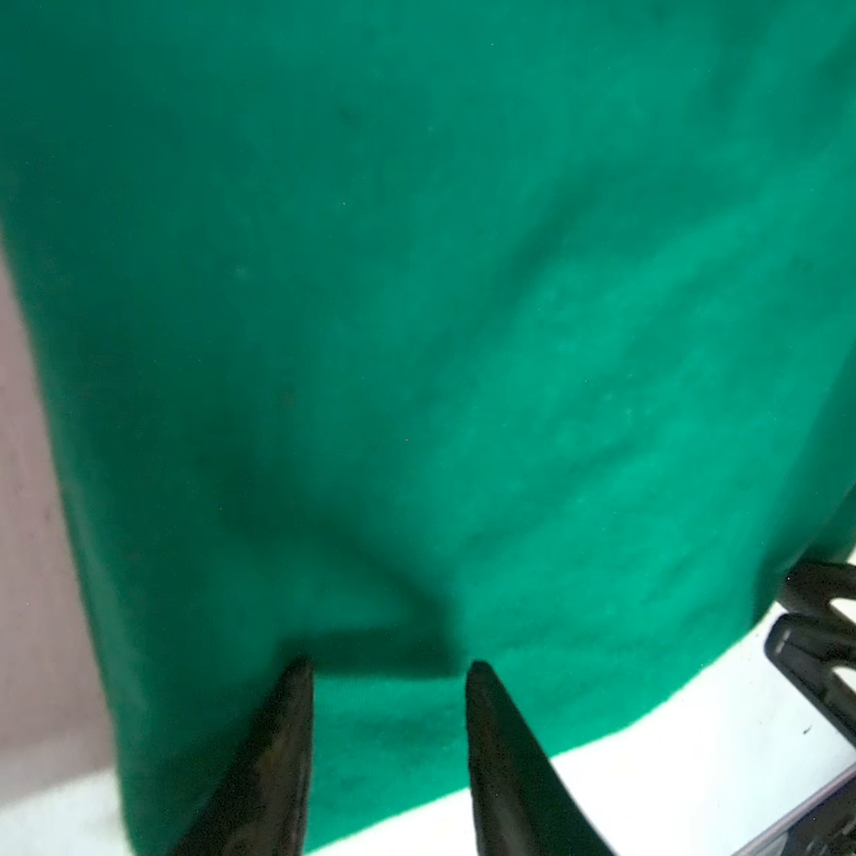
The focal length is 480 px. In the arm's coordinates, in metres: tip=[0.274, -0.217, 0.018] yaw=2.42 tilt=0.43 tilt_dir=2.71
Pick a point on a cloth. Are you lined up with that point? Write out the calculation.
Cloth: pixel (440, 297)
Where the gripper would land: (365, 662)
Gap right in the picture: about 0.011 m
Gap up in the picture: about 0.071 m
Picture right, in the arm's axes = (cos(yaw), sin(yaw)) = (cos(2.42), sin(2.42)) = (-0.751, 0.661)
Picture up, in the arm's axes = (-sin(yaw), cos(yaw)) = (-0.661, -0.751)
Move = gap right * picture right + gap up * picture up = 0.011 * (-0.751, 0.661) + 0.071 * (-0.661, -0.751) = (-0.055, -0.046) m
Goal = tip + move = (0.274, -0.217) + (-0.055, -0.046) = (0.219, -0.263) m
Length of the move = sqrt((-0.055)^2 + (-0.046)^2) = 0.072 m
Lined up (within 0.02 m)? 0.072 >= 0.02, so no
